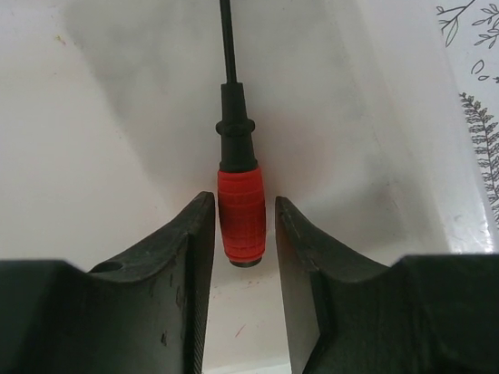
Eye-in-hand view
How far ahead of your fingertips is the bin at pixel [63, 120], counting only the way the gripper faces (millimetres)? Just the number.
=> 35
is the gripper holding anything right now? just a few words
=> nothing, the fingers look open
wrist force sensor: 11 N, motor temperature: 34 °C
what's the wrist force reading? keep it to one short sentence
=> the wrist force sensor reads 11 N.
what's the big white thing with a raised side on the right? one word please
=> container
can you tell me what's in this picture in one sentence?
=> a thin black object with a red end lies in a white container, with two dark gripper fingers open on either side of the red part.
